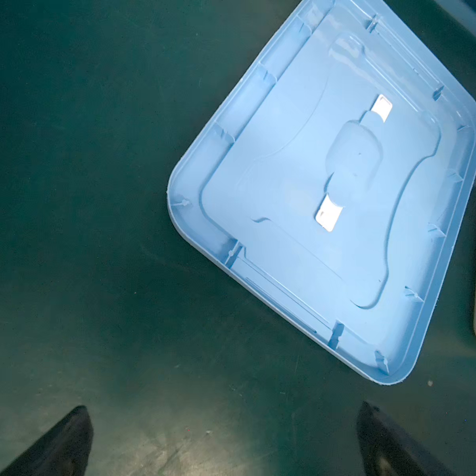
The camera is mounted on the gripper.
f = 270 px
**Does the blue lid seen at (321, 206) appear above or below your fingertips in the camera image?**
In the camera image, the blue lid seen at (321, 206) is above the fingertips.

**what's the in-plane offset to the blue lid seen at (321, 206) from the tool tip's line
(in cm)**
8.8 centimeters to the right and 2.3 centimeters up.

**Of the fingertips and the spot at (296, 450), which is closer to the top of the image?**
The fingertips are closer to the top edge than the spot at (296, 450).

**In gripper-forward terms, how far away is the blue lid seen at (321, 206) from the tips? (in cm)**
Roughly 16.1 centimeters ahead of the tips.

